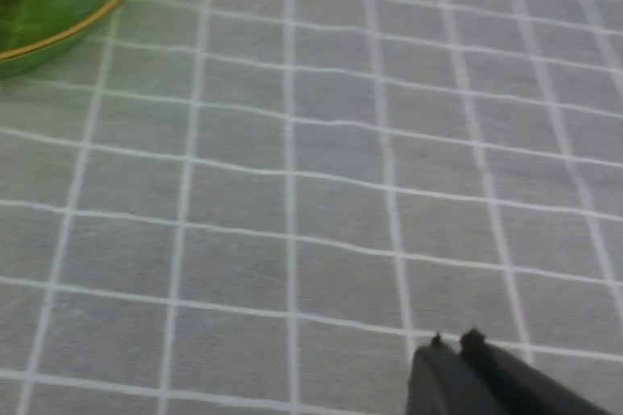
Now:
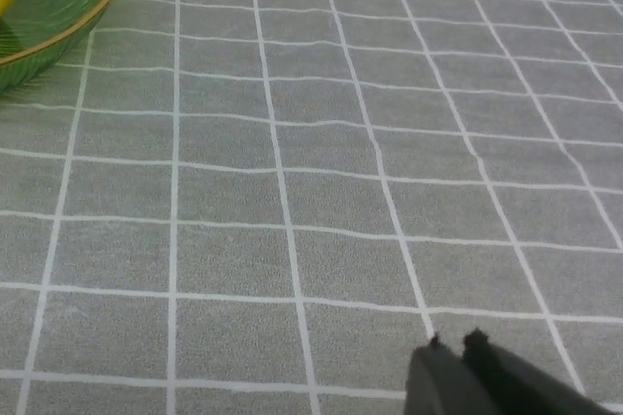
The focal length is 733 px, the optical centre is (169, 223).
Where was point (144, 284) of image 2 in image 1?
[146, 288]
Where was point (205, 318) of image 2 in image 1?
[201, 328]
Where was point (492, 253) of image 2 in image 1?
[483, 276]
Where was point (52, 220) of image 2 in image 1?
[63, 213]
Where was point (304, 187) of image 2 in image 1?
[311, 194]
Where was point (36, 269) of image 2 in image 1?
[44, 266]
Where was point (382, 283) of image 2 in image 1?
[374, 302]
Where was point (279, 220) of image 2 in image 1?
[282, 228]
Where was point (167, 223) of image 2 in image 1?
[174, 224]
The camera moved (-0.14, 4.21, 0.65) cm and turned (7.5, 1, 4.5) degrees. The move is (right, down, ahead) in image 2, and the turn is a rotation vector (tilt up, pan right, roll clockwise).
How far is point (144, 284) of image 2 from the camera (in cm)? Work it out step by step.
Match in image 1: (146, 288)
Lens distortion: small
With the camera's turn undone = (146, 288) rotated by (-7.5, -1, -4.5) degrees = (142, 389)
Parallax in y = 389 - 284 = 105 px
Pixels from centre = 389 - 223 = 166 px
Depth = (focal length · move down - pixels from centre · move ahead) / parallax = (733 · 4.21 - 166 · 0.65) / 105 = (3085.93 - 107.9) / 105 = 2978.03 / 105 = 28.4 cm
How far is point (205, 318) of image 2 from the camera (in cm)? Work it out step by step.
Match in image 1: (201, 328)
Lens distortion: small
With the camera's turn undone = (201, 328) rotated by (-7.5, -1, -4.5) degrees = (201, 426)
Parallax in y = 426 - 318 = 108 px
Pixels from centre = 426 - 223 = 203 px
Depth = (focal length · move down - pixels from centre · move ahead) / parallax = (733 · 4.21 - 203 · 0.65) / 108 = (3085.93 - 131.95) / 108 = 2953.98 / 108 = 27.4 cm
